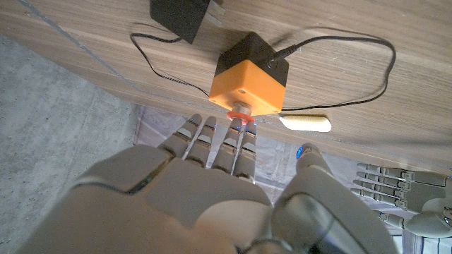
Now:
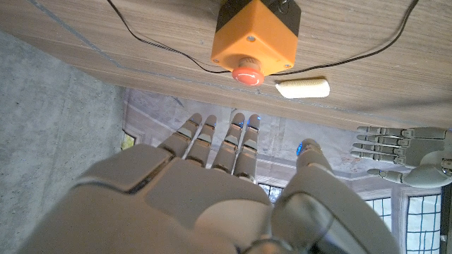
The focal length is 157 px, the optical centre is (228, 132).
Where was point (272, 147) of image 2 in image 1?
[276, 171]
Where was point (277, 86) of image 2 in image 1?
[281, 119]
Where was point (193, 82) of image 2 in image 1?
[203, 107]
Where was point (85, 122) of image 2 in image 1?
[100, 136]
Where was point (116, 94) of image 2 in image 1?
[132, 111]
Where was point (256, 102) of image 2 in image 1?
[261, 128]
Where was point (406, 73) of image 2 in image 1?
[402, 119]
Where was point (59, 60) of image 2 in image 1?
[87, 81]
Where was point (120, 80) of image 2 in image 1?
[137, 100]
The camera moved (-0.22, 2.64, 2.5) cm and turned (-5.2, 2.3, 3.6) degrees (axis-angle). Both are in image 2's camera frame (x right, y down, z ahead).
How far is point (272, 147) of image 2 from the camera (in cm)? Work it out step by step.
In image 1: (276, 171)
Lens distortion: small
With the camera's turn undone = (276, 171) rotated by (5.2, -2.3, -3.6) degrees = (270, 153)
Parallax in y = 153 - 147 = 6 px, too small to triangulate
Estimated depth ≈ 73.6 cm
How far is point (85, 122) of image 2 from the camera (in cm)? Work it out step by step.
In image 1: (100, 136)
Lens distortion: small
With the camera's turn undone = (100, 136) rotated by (5.2, -2.3, -3.6) degrees = (89, 130)
Parallax in y = 130 - 122 = 8 px, too small to triangulate
Estimated depth ≈ 63.5 cm
